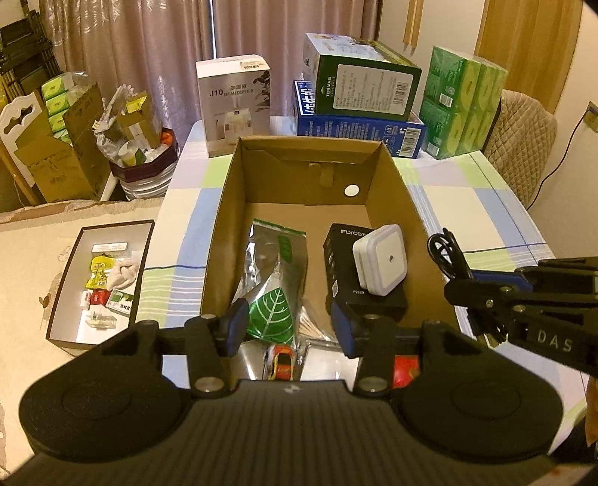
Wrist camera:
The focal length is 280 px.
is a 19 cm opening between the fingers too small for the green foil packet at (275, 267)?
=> No
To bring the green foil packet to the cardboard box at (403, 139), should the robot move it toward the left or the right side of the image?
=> Right
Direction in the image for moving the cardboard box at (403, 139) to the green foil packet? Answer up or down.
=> Down
